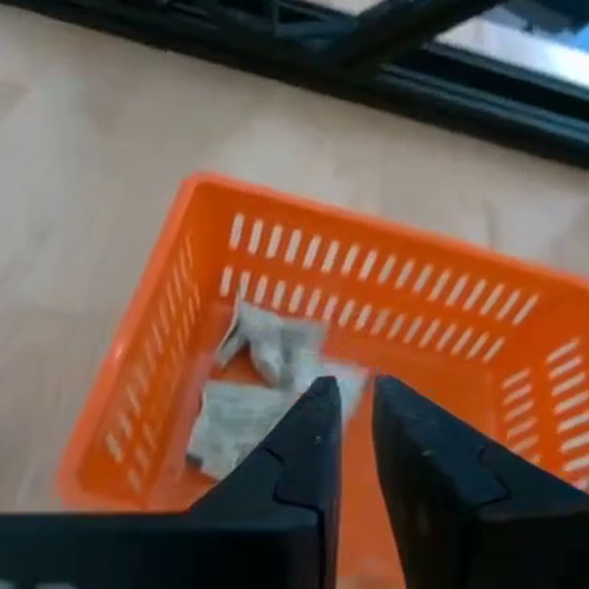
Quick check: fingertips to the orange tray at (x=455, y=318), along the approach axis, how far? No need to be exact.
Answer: 4in.
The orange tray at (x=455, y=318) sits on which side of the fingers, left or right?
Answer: Right.
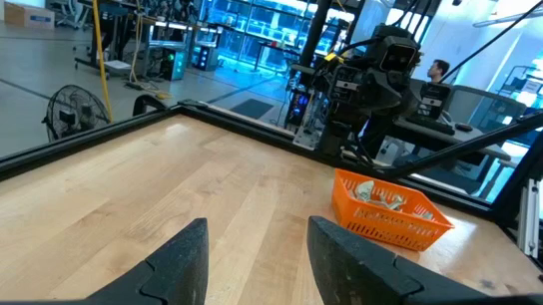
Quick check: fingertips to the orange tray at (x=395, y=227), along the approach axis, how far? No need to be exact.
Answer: 12in.
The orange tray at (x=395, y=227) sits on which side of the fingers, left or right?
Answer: Right.
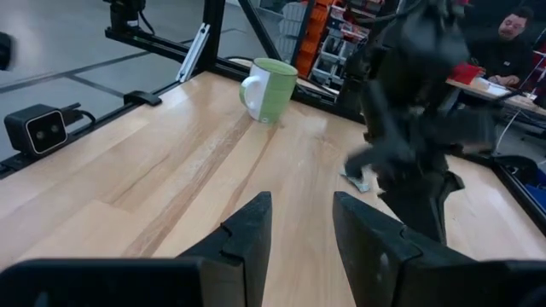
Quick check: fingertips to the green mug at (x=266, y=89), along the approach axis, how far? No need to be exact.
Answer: 16in.
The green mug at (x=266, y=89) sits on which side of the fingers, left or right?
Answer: Left.
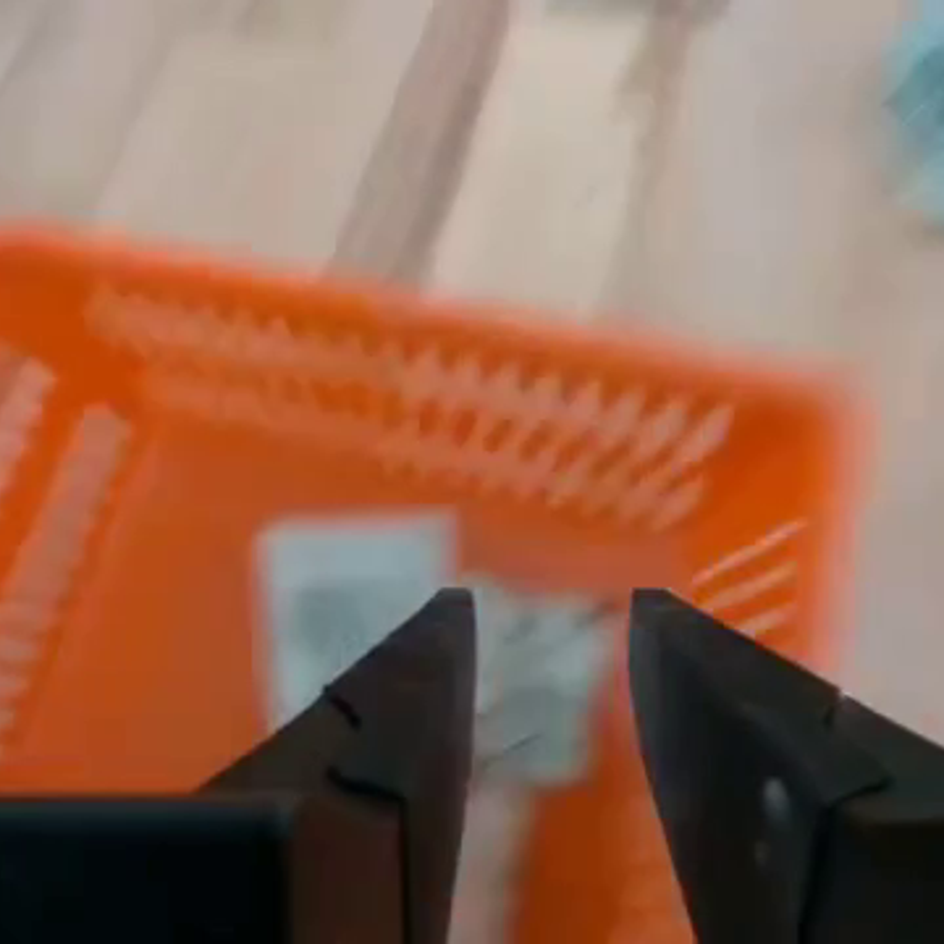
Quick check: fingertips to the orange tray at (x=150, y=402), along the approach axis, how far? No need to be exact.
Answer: 3in.
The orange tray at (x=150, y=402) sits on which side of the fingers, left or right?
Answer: Left.
